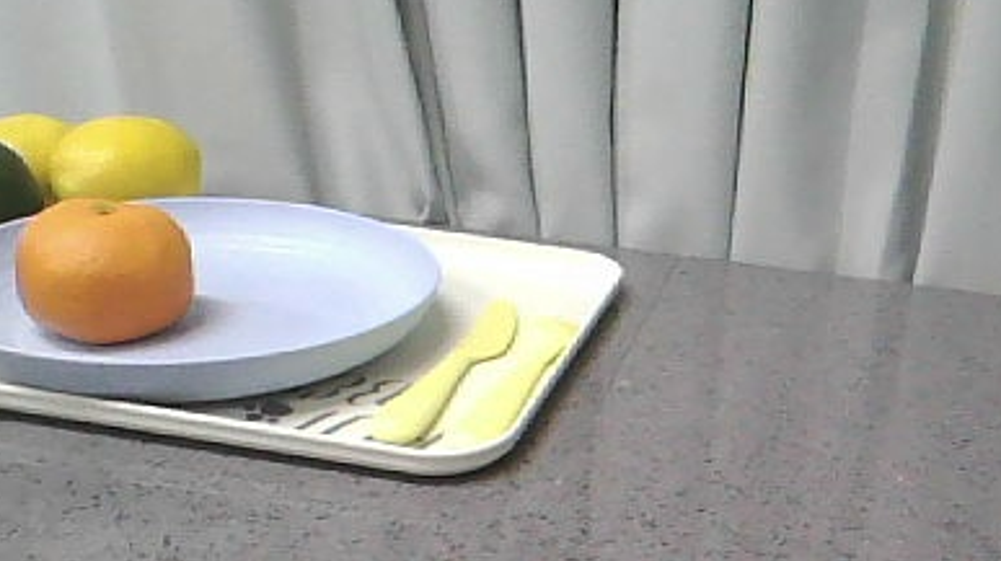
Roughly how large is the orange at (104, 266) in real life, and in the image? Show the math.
True size ≈ 6.4 cm
Edge pixels: (104, 200), (104, 342)
Size in the image = 342 - 200 = 142 px
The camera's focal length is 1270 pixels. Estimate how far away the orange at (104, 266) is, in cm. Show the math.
Depth = focal length · true size / size in the image = 1270 · 6.4 / 142 = 57.2 cm
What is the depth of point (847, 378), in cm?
62.3
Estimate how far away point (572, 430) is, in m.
0.55
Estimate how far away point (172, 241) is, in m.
0.57
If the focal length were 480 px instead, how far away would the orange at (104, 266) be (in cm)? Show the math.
Depth = focal length · true size / size in the image = 480 · 6.4 / 142 = 21.6 cm
